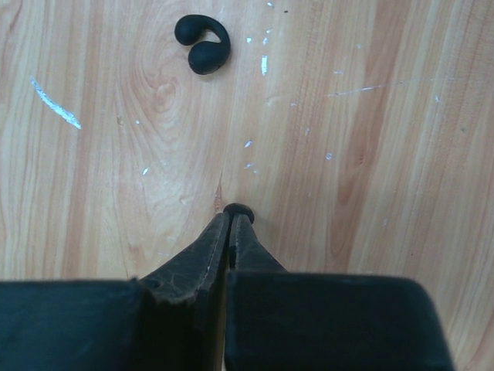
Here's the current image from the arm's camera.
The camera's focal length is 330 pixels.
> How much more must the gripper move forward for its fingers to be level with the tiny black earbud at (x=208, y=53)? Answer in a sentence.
The gripper's remaining advance to be level with the tiny black earbud at (x=208, y=53) is 5.5 centimetres.
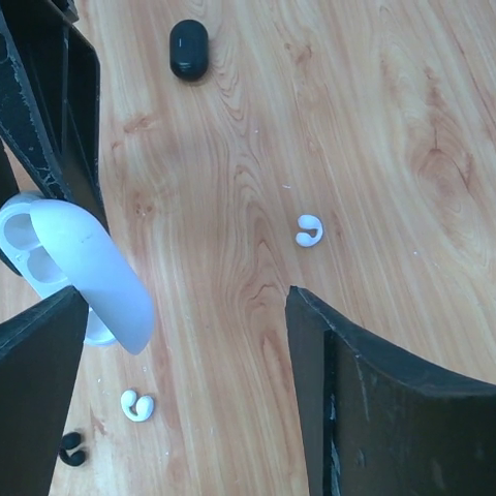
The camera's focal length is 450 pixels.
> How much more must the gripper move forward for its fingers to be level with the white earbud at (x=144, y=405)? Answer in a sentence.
The gripper's remaining advance to be level with the white earbud at (x=144, y=405) is 4.9 centimetres.
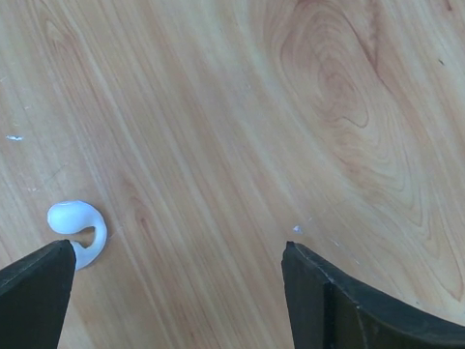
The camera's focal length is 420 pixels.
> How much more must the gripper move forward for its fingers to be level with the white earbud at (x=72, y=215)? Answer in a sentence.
The gripper's remaining advance to be level with the white earbud at (x=72, y=215) is 2.0 centimetres.
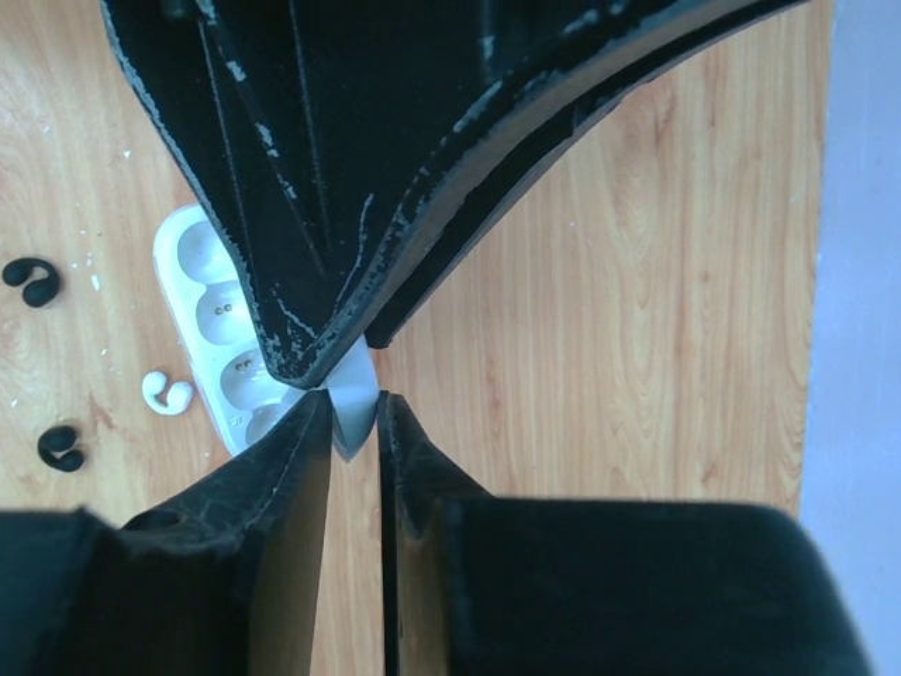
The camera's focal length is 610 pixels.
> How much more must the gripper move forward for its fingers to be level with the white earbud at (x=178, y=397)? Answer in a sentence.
The gripper's remaining advance to be level with the white earbud at (x=178, y=397) is 10.8 centimetres.
